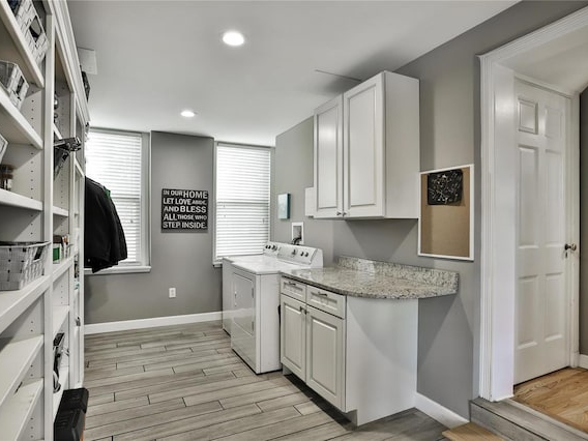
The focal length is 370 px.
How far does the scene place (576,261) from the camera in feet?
9.33

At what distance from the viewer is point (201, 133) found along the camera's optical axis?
479 centimetres

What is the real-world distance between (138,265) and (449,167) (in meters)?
3.94

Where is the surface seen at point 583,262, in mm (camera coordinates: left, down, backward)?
(-2267, 328, -2843)

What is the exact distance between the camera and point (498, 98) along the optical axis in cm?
216

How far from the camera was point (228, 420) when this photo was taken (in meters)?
2.49

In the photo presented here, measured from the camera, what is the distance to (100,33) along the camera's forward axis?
2.29m

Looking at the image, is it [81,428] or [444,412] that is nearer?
[81,428]

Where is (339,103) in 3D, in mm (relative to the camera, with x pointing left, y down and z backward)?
(-359, -932, -2919)

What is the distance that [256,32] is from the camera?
2.28 metres

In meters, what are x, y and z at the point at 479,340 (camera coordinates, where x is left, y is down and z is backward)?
(-1.10, 0.71, -2.16)

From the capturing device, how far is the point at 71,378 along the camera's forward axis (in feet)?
7.09

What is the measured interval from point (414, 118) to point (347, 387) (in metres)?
1.87

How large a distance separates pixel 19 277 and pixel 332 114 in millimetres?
2455

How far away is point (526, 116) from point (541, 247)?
95 cm

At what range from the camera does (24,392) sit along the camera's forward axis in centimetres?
125

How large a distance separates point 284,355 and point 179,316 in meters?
2.21

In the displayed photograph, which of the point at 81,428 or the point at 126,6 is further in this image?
the point at 126,6

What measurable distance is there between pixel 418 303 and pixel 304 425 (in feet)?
3.66

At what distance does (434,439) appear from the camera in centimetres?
220

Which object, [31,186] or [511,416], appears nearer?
[31,186]

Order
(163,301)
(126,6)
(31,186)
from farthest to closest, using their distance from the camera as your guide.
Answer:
(163,301), (126,6), (31,186)

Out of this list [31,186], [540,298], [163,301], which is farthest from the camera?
[163,301]
